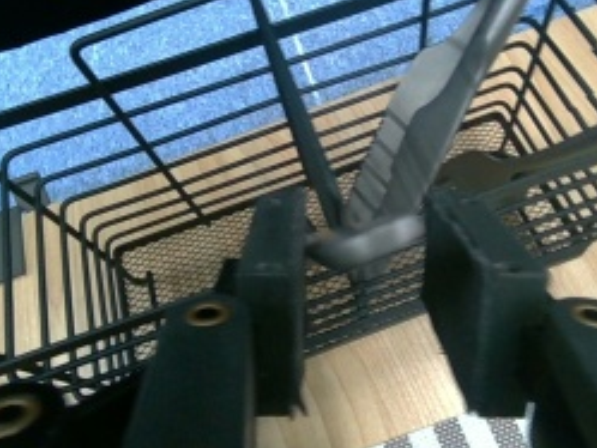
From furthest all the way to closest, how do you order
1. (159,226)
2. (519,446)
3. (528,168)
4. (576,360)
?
(159,226) → (519,446) → (528,168) → (576,360)

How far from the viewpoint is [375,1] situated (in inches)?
6.46

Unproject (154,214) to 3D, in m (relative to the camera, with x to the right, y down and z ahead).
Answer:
(-0.078, -0.006, 0.287)

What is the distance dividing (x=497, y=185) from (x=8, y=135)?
125.6 centimetres

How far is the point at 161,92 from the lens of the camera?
1183mm

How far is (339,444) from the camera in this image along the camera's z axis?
230mm

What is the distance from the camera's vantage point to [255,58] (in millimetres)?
1192

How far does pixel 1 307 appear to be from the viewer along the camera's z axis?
285mm

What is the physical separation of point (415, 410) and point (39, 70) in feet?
4.33

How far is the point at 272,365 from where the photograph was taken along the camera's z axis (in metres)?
0.08

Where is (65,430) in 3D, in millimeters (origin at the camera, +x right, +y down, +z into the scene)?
(-27, 24, 62)

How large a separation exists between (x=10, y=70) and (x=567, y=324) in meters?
1.47

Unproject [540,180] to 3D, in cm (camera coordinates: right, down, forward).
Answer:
(7.8, -1.4, 16.3)

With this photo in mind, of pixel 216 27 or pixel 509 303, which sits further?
pixel 216 27

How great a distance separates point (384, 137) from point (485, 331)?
134 mm

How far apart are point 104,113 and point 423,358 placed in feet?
3.61

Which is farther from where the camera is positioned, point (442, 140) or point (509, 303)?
point (442, 140)

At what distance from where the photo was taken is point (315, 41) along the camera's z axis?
119.7 cm

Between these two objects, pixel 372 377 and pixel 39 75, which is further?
pixel 39 75

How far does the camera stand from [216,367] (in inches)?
2.50

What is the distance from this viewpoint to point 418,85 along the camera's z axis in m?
0.19

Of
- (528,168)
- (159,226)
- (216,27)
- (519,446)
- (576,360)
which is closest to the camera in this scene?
(576,360)

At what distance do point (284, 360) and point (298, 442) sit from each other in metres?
0.17
